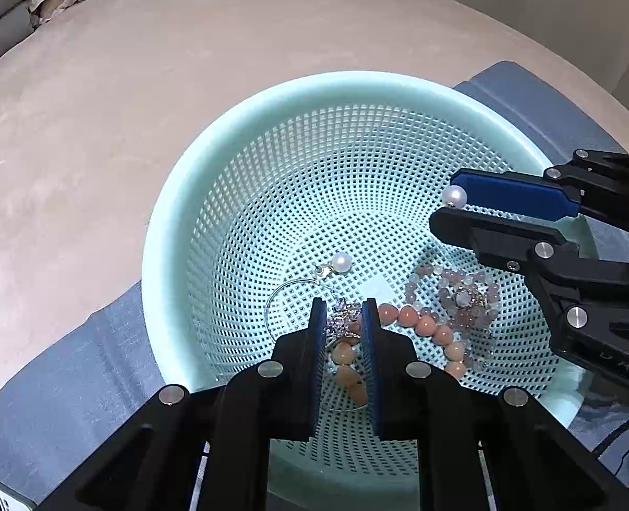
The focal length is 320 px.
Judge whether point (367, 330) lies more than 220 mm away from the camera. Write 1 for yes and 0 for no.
0
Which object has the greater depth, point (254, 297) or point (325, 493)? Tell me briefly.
Between point (254, 297) and point (325, 493), the one lying at greater depth is point (254, 297).
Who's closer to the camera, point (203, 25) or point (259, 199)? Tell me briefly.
Of point (203, 25) and point (259, 199), nearest the camera position is point (259, 199).
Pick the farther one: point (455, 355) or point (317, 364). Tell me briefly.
Between point (455, 355) and point (317, 364), the greater distance from the camera belongs to point (455, 355).
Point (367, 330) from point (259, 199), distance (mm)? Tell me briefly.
As the crow flies, point (367, 330) to point (259, 199) is 105 mm.
